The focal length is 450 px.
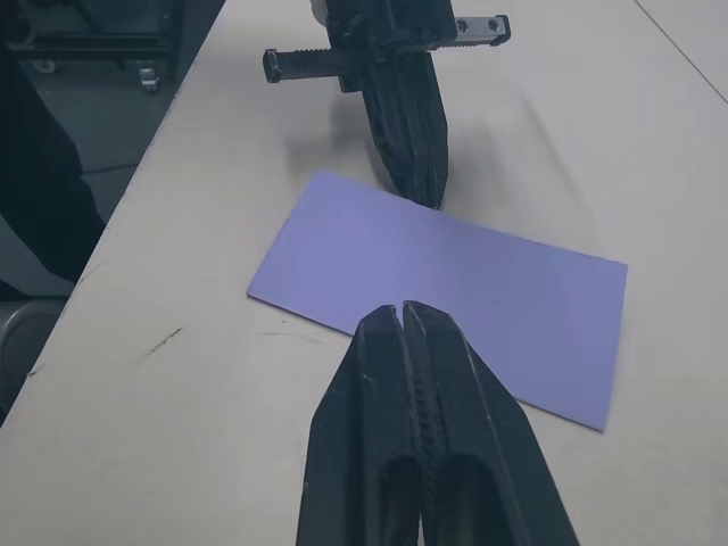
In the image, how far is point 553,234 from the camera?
0.208 metres

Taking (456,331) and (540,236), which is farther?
(540,236)

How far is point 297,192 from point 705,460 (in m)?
0.193

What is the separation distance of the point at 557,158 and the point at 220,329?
0.197 m

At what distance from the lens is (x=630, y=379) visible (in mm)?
167

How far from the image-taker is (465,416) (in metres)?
0.063

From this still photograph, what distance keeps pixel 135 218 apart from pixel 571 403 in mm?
196

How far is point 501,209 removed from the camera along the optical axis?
214 millimetres

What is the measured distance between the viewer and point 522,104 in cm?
27.2

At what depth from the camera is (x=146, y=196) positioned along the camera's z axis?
20.7cm

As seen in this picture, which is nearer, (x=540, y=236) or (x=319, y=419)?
(x=319, y=419)

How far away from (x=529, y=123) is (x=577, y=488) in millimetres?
198

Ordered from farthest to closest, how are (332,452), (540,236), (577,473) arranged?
(540,236)
(577,473)
(332,452)

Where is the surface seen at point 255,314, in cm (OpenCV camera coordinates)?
(-4.3, 1.8, 17.7)

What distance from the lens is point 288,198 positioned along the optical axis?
0.210 m

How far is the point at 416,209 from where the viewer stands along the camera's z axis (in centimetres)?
20.6

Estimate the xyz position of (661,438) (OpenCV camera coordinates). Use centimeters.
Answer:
(10.6, 6.0, 15.7)

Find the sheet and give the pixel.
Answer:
(456, 290)
